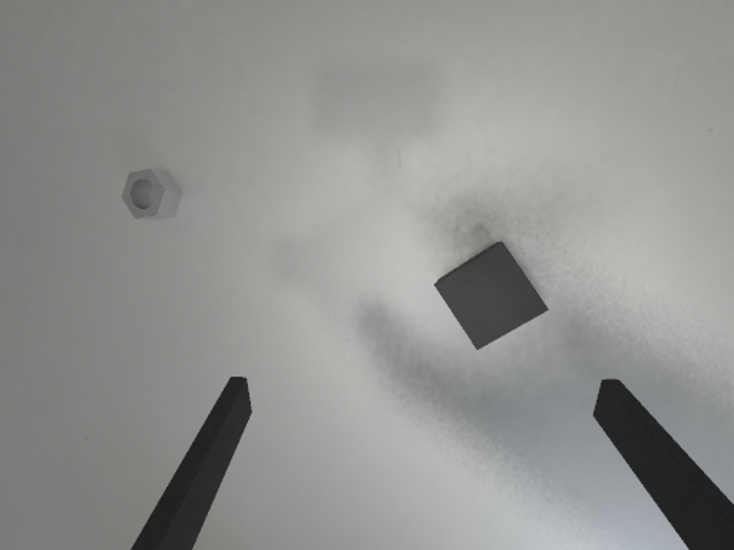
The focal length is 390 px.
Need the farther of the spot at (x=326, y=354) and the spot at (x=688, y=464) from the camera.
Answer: the spot at (x=326, y=354)
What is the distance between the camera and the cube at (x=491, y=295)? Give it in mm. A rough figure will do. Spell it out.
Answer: one hundred fifty-five millimetres
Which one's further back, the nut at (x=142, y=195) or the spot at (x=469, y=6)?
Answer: the nut at (x=142, y=195)
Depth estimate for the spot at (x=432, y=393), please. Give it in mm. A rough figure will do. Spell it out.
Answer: one hundred ninety-six millimetres
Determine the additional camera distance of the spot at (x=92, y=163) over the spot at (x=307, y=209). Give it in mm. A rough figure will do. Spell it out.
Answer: thirty-three millimetres
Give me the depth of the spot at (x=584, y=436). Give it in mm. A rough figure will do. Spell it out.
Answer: one hundred eighty millimetres
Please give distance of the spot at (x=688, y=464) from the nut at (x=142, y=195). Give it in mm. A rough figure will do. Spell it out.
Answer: two hundred fifty-seven millimetres
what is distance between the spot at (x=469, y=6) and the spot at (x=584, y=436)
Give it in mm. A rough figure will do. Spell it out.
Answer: two hundred six millimetres
